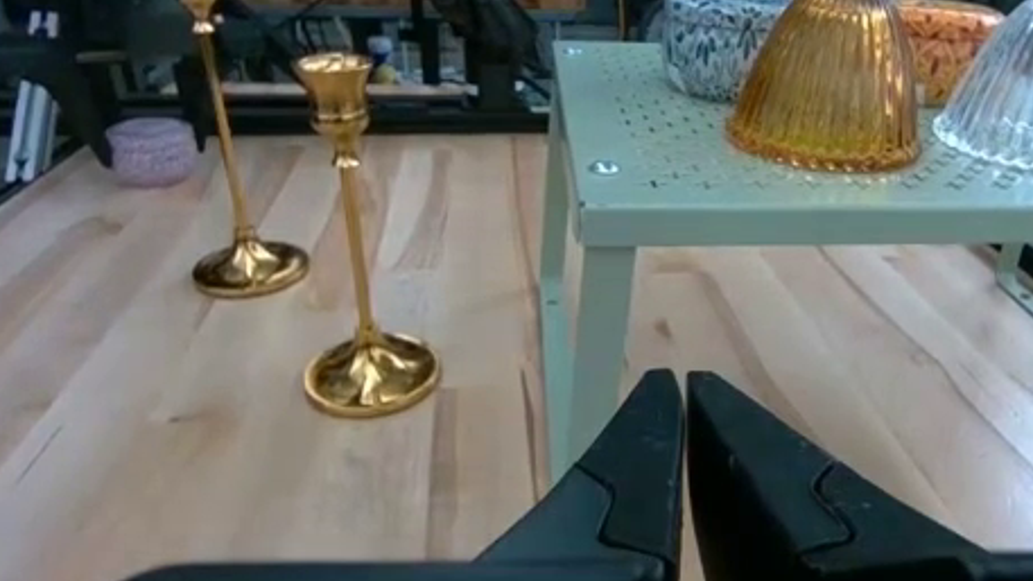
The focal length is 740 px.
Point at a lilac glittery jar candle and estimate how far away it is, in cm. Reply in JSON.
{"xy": [157, 152], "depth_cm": 56.1}
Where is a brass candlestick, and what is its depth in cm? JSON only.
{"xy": [247, 270], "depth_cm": 44.5}
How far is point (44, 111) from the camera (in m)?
0.586
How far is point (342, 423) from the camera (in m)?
0.345
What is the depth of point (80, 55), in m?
0.521
